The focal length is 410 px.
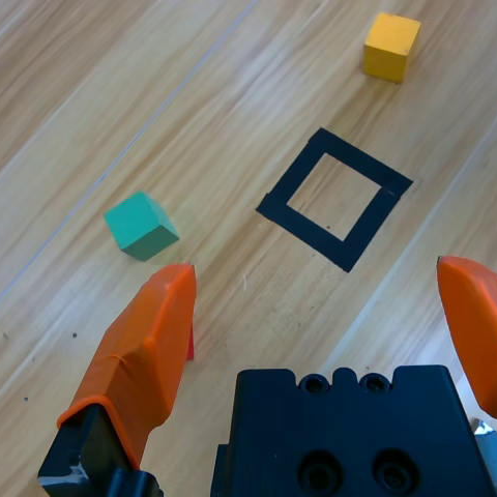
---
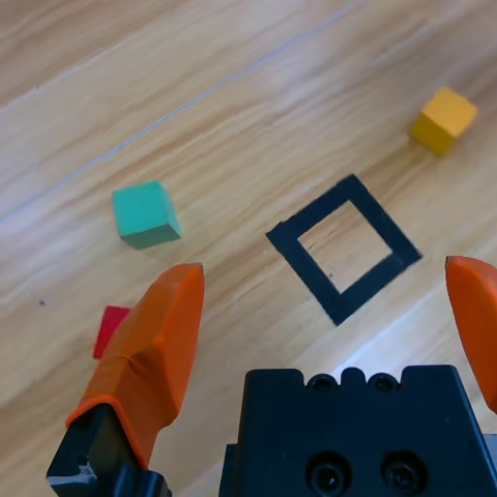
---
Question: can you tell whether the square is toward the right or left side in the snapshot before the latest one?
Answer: right

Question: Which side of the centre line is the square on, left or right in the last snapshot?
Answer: right

